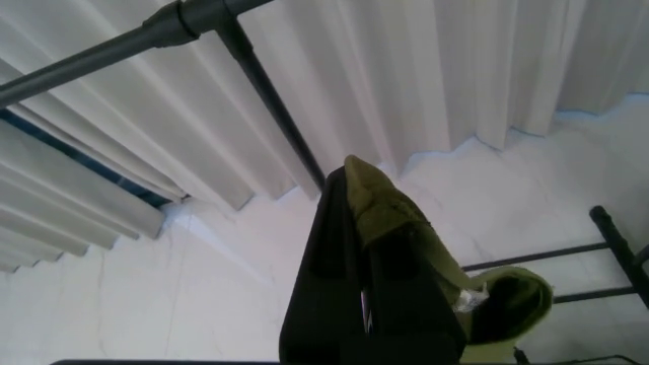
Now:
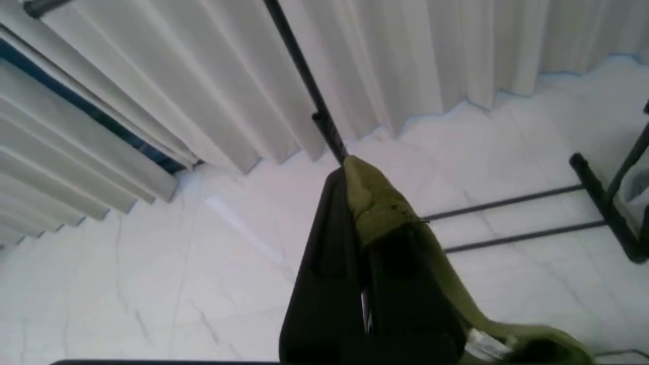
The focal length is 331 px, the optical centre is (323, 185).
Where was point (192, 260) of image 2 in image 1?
[179, 307]
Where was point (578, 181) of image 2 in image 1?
[601, 239]
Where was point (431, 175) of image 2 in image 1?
[438, 223]
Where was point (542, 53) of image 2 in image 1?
[559, 94]
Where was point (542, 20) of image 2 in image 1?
[563, 64]
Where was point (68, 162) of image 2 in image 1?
[43, 201]
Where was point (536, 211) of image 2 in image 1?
[556, 271]
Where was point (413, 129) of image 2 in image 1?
[417, 167]
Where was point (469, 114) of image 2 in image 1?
[478, 153]
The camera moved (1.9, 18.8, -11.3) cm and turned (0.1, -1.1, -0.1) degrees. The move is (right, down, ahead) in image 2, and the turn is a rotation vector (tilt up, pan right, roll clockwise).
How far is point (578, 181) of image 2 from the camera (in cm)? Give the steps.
In image 1: (601, 239)
Lens distortion: small
Without the rotation = (601, 239) rotated by (-0.1, 1.1, 0.1) degrees = (612, 241)
Disparity in y = 241 - 181 = 60 px
Pixels from centre = 241 - 185 = 56 px
Depth = (focal length * move down - pixels from centre * move ahead) / disparity = (331 * 18.8 - 56 * (-11.3)) / 60 = (6222.8 - (-632.8)) / 60 = 6855.6 / 60 = 114.3 cm
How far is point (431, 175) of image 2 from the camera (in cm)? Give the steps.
In image 1: (438, 223)
Lens distortion: small
Without the rotation = (438, 223) rotated by (-0.1, 1.1, 0.1) degrees = (445, 224)
Disparity in y = 224 - 175 = 49 px
Pixels from centre = 224 - 185 = 39 px
Depth = (focal length * move down - pixels from centre * move ahead) / disparity = (331 * 18.8 - 39 * (-11.3)) / 49 = (6222.8 - (-440.7)) / 49 = 6663.5 / 49 = 136.0 cm
